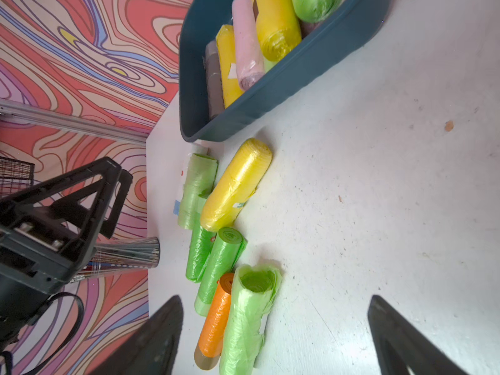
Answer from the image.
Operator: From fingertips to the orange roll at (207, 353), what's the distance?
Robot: About 33cm.
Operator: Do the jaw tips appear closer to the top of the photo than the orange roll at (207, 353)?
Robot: Yes.
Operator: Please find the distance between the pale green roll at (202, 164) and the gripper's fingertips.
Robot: The pale green roll at (202, 164) is 34cm away.
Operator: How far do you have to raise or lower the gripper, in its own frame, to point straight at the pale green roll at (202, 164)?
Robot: Move the gripper 5cm down.
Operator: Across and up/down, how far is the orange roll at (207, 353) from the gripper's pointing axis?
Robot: Shift 11cm left and 28cm down.
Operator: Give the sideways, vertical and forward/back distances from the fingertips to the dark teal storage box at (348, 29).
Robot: 6cm right, 12cm up and 17cm forward, gripper frame.
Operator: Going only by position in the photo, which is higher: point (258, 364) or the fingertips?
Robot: In the photo, the fingertips appear higher than point (258, 364).
